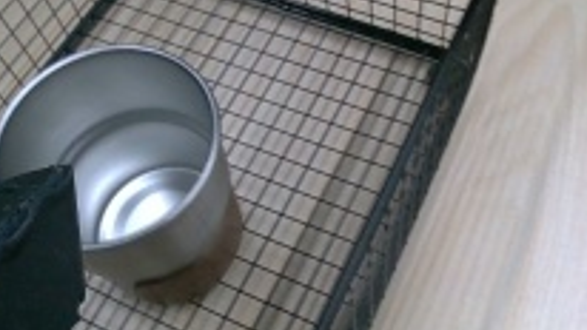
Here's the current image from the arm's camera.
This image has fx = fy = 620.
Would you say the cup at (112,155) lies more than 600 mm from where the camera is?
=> no
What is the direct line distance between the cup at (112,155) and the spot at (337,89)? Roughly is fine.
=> 119 mm
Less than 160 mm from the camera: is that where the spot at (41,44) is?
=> no
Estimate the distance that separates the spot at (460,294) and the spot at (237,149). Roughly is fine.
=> 124 mm
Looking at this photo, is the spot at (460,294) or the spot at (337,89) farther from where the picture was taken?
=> the spot at (337,89)
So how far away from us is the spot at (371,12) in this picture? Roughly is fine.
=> 343 mm
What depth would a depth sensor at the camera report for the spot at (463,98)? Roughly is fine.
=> 299 mm
